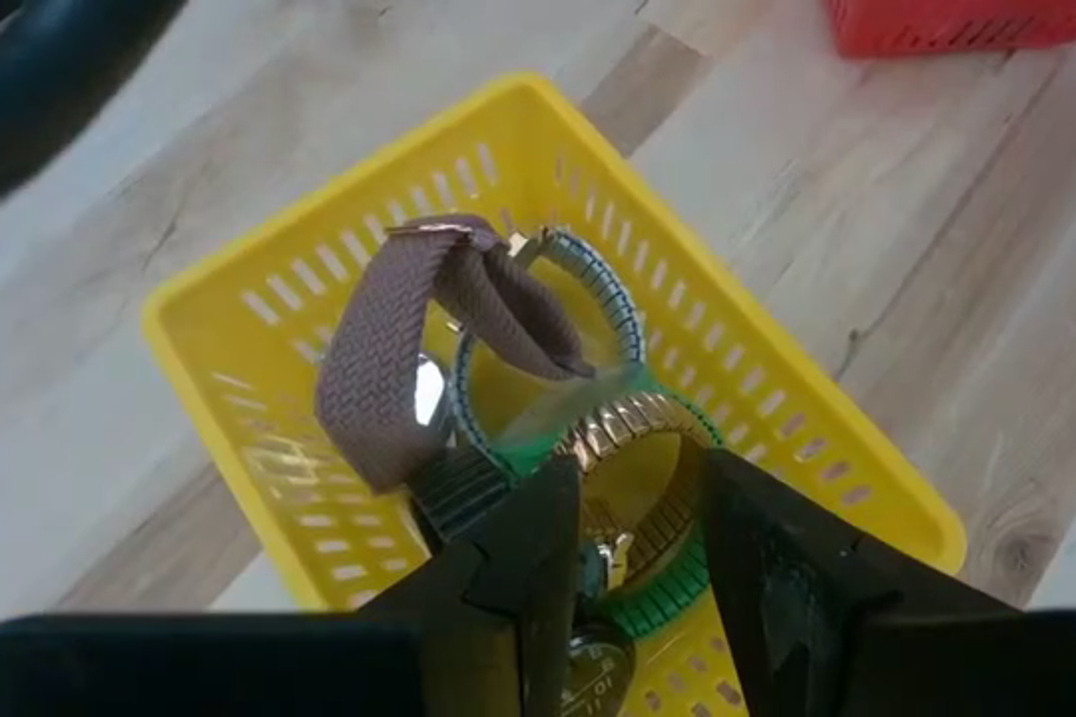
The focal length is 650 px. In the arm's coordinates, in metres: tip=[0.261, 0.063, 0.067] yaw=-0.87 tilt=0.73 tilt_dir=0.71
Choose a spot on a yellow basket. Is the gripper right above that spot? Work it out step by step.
Yellow basket: pixel (509, 160)
Going straight down, the gripper lands at: (632, 515)
Error right in the picture ≈ -0.032 m
Error up in the picture ≈ 0.096 m
Picture right, in the arm's axes = (cos(yaw), sin(yaw)) = (cos(-0.87), sin(-0.87)) = (0.645, -0.764)
Picture up, in the arm's axes = (-sin(yaw), cos(yaw)) = (0.764, 0.645)
Move = error right × picture right + error up × picture up = -0.032 × (0.645, -0.764) + 0.096 × (0.764, 0.645) = (0.053, 0.086) m
Goal = tip + move = (0.261, 0.063) + (0.053, 0.086) = (0.314, 0.149) m
Length of the move = √(0.053² + 0.086²) = 0.101 m
Lined up (within 0.02 m)? 0.101 ≥ 0.02, so no
